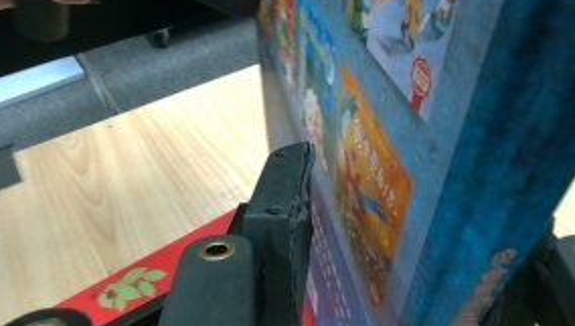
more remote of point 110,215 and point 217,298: point 110,215
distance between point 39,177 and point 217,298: 15 inches
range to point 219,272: 3 inches
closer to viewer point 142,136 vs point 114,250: point 114,250
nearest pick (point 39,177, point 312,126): point 312,126
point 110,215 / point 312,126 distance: 11 inches
